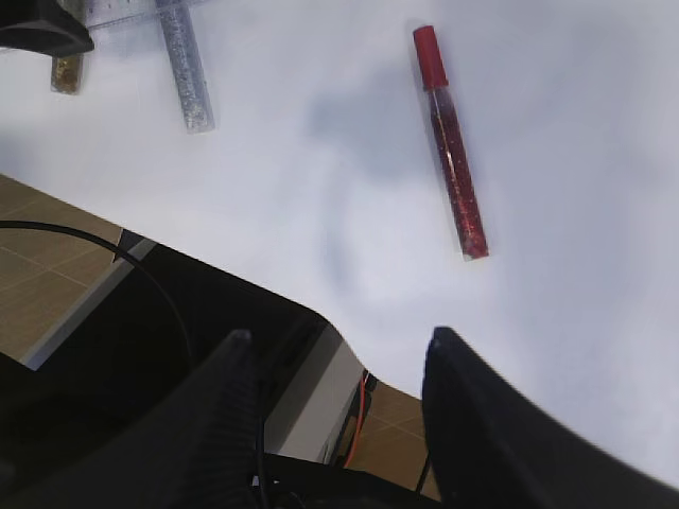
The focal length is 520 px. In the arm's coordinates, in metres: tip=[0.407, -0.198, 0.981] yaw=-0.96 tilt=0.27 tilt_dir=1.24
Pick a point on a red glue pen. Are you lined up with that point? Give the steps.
Red glue pen: pixel (451, 148)
Spot straight below the gripper: (382, 209)
Offset right in the image ≈ 0.037 m
Offset up in the image ≈ 0.036 m
Image right, in the arm's axes = (cos(yaw), sin(yaw)) = (cos(-0.96), sin(-0.96)) = (0.574, -0.819)
Image up, in the arm's axes = (-sin(yaw), cos(yaw)) = (0.819, 0.574)
Move = offset right · image right + offset up · image up = 0.037 · (0.574, -0.819) + 0.036 · (0.819, 0.574) = (0.051, -0.010) m
New position = tip + move = (0.407, -0.198) + (0.051, -0.010) = (0.458, -0.208) m
Distance to move = √(0.051² + (-0.010)²) = 0.052 m
Lined up (within 0.02 m)? 0.052 ≥ 0.02, so no
